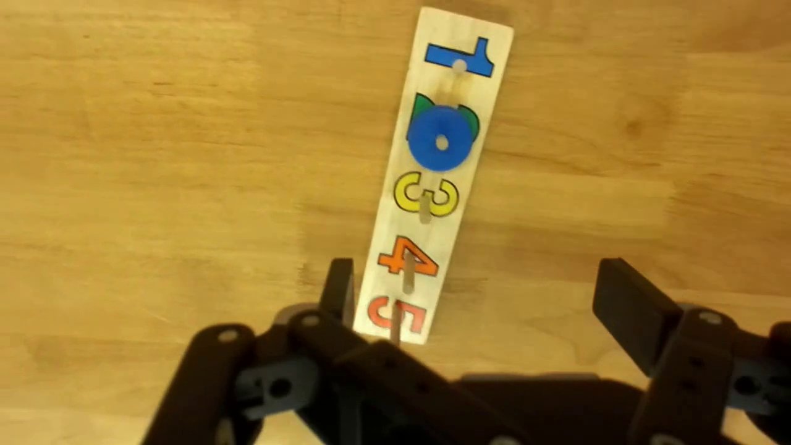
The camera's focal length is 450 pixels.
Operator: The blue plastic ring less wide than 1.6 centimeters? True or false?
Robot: False
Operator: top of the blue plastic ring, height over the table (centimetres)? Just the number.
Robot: 2.1
